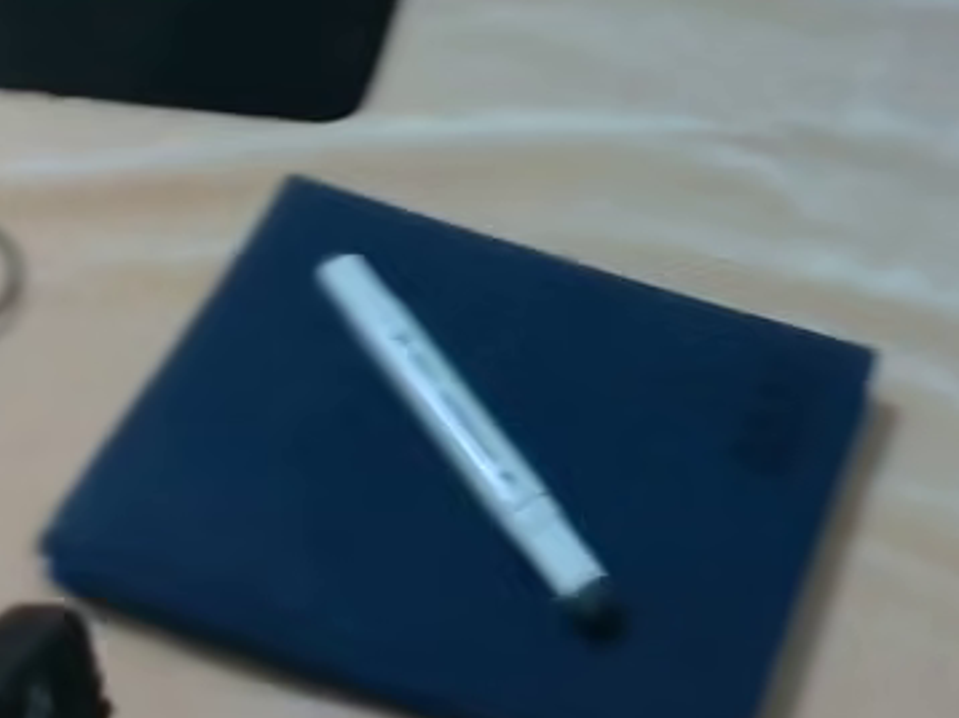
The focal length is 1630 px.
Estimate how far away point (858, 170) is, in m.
0.59
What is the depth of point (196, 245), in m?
0.55
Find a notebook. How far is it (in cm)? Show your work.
Location: (293, 513)
Edges: (161, 367), (802, 588)
Size in pixels = sqrt((802 - 161)^2 + (588 - 367)^2) = 678 px
Physical size: about 20.7 cm
Distance = focal length * physical size / size in pixels = 1630 * 20.7 / 678 = 49.8 cm
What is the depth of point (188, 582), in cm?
46.1
